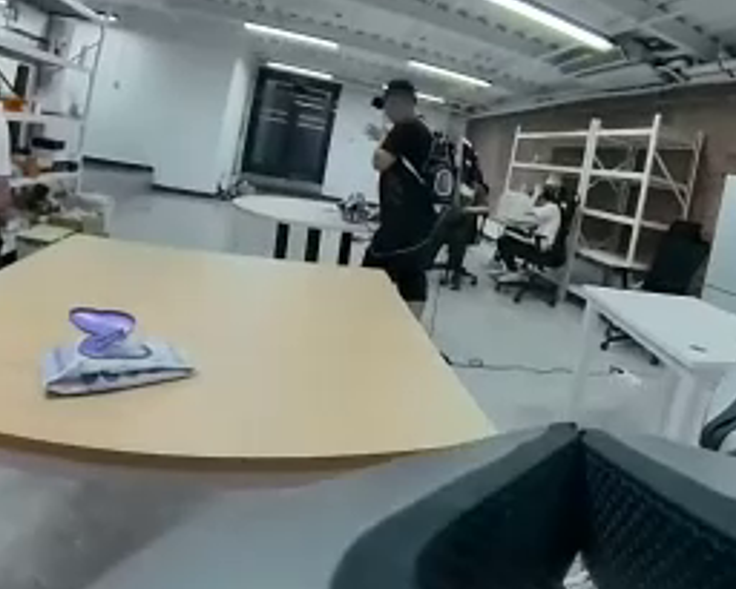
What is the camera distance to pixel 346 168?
604.6cm

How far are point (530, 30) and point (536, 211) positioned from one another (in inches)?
83.92

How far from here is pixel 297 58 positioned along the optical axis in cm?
559.8

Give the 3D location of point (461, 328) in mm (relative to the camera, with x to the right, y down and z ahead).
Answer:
(702, 279, 3393)

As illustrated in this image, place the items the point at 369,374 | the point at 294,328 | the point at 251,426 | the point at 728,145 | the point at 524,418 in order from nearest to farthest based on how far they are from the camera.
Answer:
the point at 251,426, the point at 369,374, the point at 294,328, the point at 524,418, the point at 728,145

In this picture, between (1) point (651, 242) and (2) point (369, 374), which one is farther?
(1) point (651, 242)

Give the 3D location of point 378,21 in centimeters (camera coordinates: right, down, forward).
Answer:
(-11.2, -338.1, 502.6)

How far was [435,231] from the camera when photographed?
8.159 feet

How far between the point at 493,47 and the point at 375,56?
1666 millimetres

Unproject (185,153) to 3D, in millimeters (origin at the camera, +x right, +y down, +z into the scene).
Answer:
(-2767, -1925, 6562)

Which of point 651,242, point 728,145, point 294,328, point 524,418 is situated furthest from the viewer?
point 651,242

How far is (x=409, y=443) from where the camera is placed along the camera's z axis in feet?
2.075

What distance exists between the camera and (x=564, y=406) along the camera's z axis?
2.302m

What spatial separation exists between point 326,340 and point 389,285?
487mm

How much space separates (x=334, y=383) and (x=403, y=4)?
184.55 inches

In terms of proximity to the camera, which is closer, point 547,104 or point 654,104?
point 654,104

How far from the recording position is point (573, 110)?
4.639m

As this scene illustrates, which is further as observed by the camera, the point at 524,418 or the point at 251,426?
the point at 524,418

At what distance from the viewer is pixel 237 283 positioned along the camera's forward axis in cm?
126.4

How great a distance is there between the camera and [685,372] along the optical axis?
0.950 meters

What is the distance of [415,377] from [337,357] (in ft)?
0.522

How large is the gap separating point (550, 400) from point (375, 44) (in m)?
4.991

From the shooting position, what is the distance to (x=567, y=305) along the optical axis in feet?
13.692
